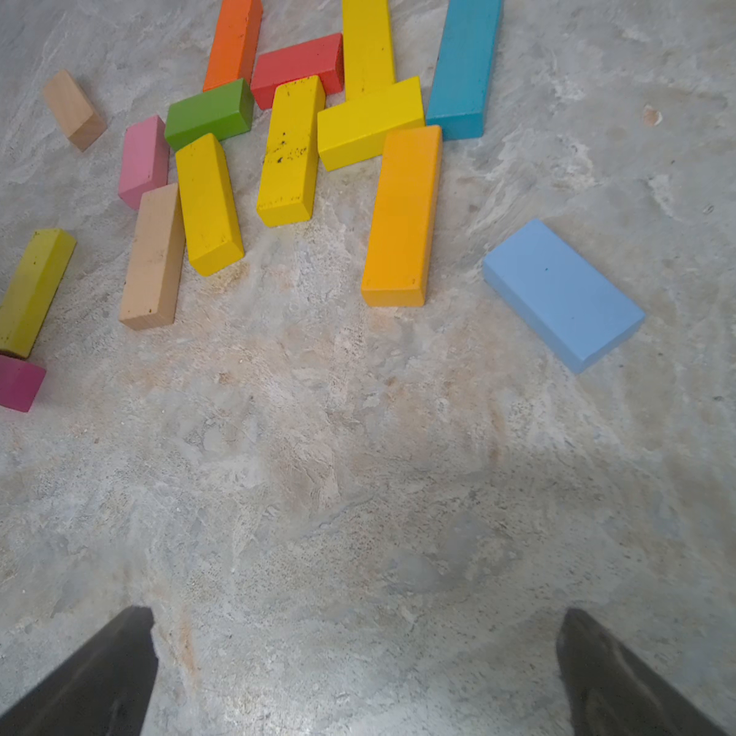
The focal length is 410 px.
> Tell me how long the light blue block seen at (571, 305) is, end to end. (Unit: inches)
2.4 in
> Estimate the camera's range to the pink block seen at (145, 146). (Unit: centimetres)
29.8 cm
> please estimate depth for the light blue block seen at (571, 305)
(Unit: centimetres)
16.6 cm
